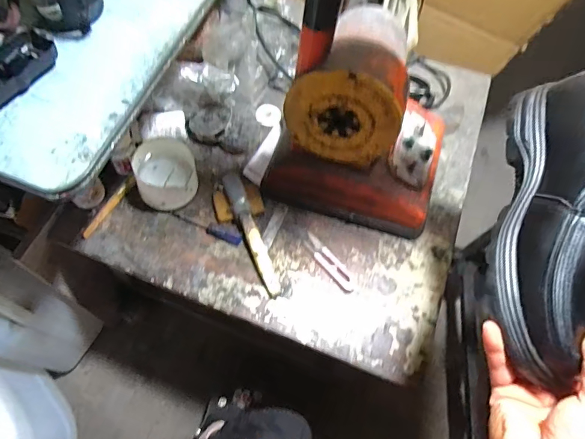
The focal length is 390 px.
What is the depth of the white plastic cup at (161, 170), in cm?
58.5
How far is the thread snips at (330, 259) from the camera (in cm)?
55.0
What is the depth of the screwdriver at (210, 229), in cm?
56.1
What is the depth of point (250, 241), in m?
0.544
